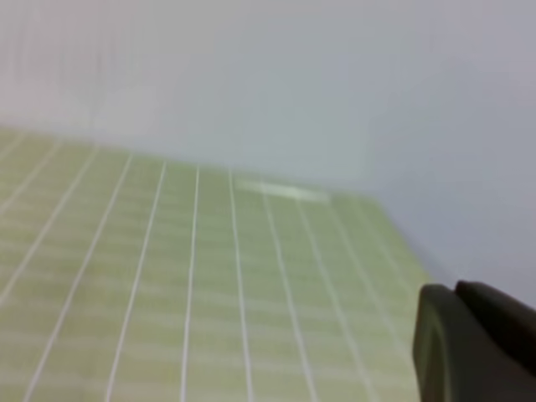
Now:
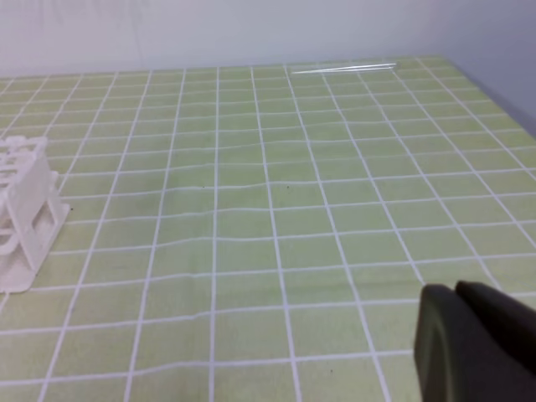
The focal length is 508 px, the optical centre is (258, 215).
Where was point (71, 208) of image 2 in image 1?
out of view
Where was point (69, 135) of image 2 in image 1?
out of view
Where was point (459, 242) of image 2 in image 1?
[364, 397]
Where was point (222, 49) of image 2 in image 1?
[173, 144]
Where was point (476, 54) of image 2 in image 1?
[403, 204]
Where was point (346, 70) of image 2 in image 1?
[286, 192]
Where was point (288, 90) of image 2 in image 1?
[229, 198]
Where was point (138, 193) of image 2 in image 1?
[49, 276]
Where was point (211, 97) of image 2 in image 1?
[152, 189]
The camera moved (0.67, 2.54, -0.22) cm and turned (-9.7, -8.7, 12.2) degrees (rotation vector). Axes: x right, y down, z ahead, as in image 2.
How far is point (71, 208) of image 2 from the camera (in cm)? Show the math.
Same point in image 1: out of view, so can't triangulate
Depth ≈ 44.3 cm
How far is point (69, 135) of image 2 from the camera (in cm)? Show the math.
Same point in image 1: out of view, so can't triangulate
Depth ≈ 56.8 cm
